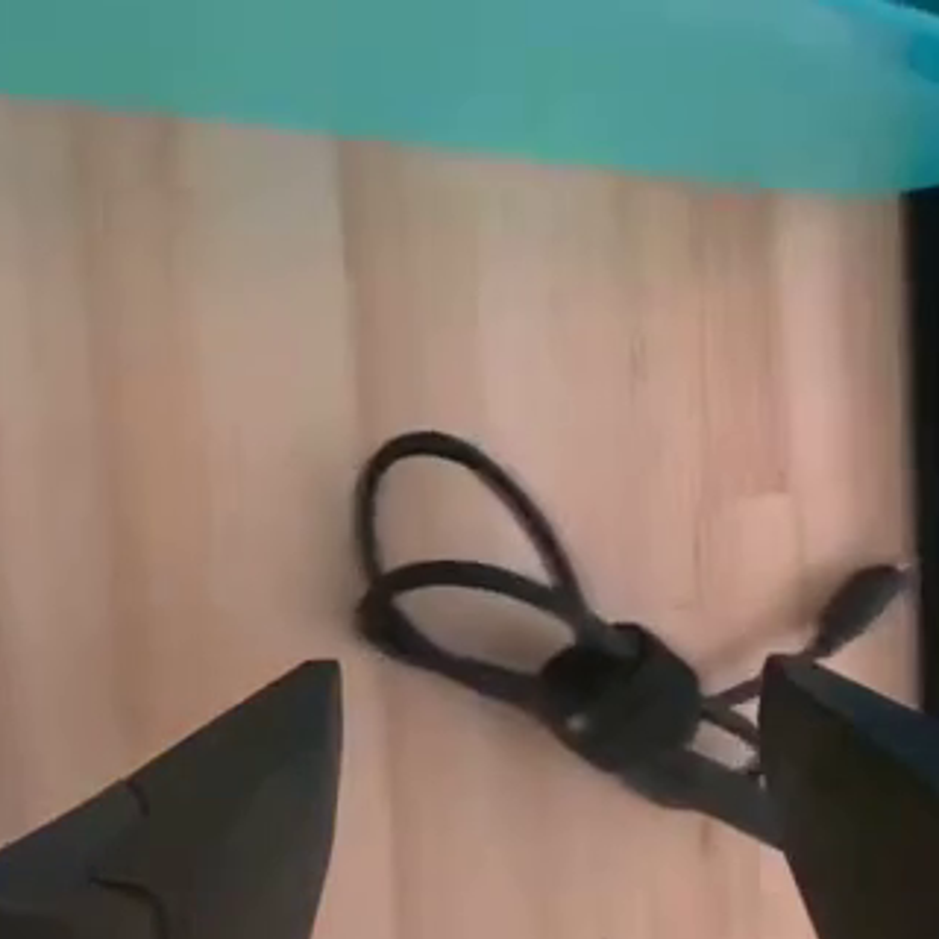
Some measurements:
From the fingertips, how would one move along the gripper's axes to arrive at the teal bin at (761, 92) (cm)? 2.8 centimetres to the right, 6.6 centimetres up, 4.2 centimetres forward
